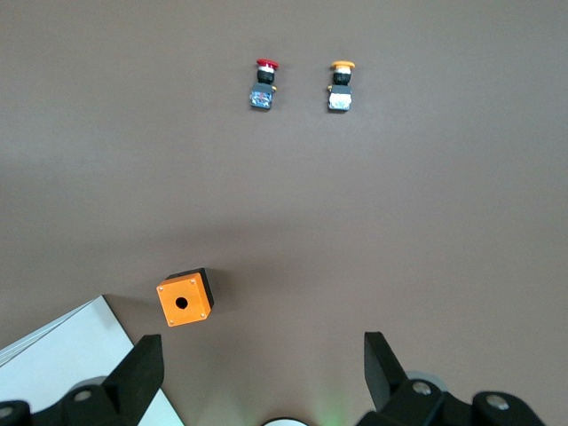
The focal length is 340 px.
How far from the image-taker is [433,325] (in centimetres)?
66.1

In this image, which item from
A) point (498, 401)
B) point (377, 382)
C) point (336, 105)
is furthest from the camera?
point (336, 105)

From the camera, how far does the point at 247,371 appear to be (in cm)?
68.8

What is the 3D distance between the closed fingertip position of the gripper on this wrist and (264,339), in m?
0.545

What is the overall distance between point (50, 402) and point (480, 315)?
0.721m

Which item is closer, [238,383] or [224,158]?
[224,158]

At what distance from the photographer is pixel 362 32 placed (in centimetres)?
58.0

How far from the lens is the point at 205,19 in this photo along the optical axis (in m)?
0.584

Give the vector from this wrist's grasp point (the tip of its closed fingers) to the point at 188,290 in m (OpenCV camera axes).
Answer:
(-0.159, 0.073, 0.434)

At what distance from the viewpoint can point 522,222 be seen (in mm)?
623

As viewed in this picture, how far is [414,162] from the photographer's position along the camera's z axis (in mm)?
612

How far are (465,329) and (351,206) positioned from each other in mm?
332

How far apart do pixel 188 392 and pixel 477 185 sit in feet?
2.273

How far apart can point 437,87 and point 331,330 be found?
1.593ft

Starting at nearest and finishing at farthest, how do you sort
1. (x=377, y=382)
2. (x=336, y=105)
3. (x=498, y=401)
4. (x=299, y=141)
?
1. (x=498, y=401)
2. (x=377, y=382)
3. (x=336, y=105)
4. (x=299, y=141)

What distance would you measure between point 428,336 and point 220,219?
46.0 cm

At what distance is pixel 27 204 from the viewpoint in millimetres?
644

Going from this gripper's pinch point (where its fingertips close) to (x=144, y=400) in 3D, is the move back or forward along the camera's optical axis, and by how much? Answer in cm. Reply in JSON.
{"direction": "back", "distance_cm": 3.6}

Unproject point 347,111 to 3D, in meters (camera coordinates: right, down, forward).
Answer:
(0.108, -0.181, 0.602)

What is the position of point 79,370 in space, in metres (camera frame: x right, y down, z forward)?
(-0.320, 0.242, 0.526)

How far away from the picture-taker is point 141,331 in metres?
0.679

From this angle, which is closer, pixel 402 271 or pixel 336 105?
pixel 336 105

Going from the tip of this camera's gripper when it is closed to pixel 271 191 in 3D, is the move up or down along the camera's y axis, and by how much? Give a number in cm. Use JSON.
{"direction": "up", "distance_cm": 10.2}

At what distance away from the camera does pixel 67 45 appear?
59.7 centimetres

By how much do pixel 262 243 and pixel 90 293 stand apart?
35.4 centimetres

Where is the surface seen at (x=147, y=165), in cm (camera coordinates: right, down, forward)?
(-25.3, -9.0, 62.7)

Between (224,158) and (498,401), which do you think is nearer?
(498,401)
